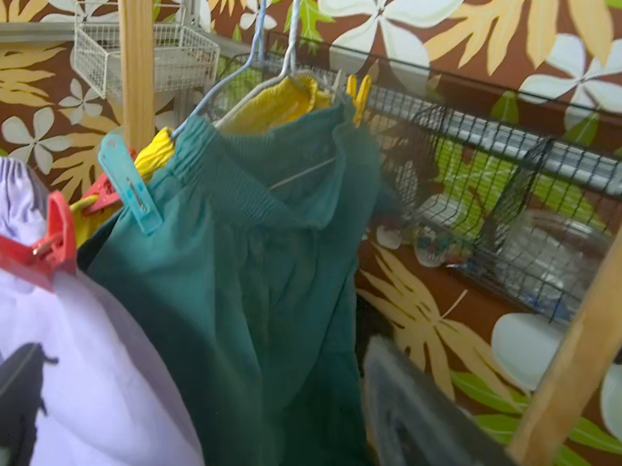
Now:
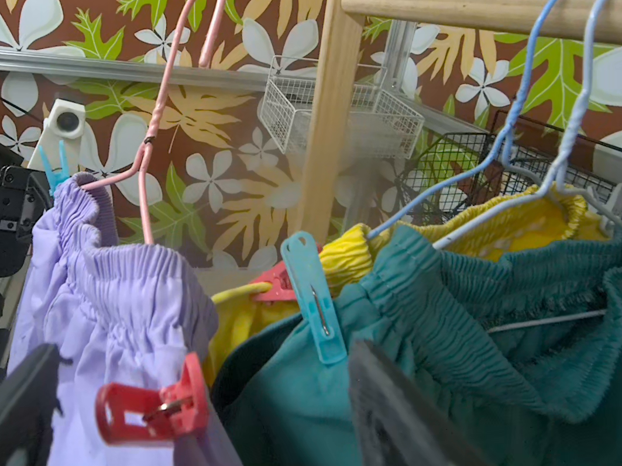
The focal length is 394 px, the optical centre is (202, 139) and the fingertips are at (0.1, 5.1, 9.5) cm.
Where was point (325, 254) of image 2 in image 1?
[141, 158]
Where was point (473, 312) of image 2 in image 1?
[253, 173]
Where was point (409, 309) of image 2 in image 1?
[204, 177]
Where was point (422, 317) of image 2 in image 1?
[215, 182]
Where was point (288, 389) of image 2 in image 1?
[122, 260]
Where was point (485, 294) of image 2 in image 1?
[261, 159]
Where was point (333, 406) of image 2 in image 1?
[159, 259]
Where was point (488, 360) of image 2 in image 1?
[264, 200]
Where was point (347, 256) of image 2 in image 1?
[158, 155]
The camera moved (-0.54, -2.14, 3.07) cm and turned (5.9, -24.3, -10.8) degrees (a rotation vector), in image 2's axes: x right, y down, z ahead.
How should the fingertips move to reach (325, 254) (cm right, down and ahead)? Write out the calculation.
In image 1: (141, 158)
Lens distortion: small, but non-square pixels can throw off triangulation
Estimated depth ~ 24.2 cm
Right of the camera ~ 7.6 cm
Down from the camera ~ 6.6 cm
Offset = (right, down, depth) - fingertips = (7.6, 6.6, 24.2) - (0.1, 5.1, 9.5) = (7.5, 1.5, 14.7) cm
Between the fingers? no
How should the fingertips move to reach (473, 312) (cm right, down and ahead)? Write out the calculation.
In image 1: (253, 173)
Lens distortion: small, but non-square pixels can throw off triangulation
Estimated depth ~ 25.5 cm
Right of the camera ~ 17.6 cm
Down from the camera ~ 10.5 cm
Offset = (right, down, depth) - fingertips = (17.6, 10.5, 25.5) - (0.1, 5.1, 9.5) = (17.5, 5.4, 16.0) cm
Between the fingers? no
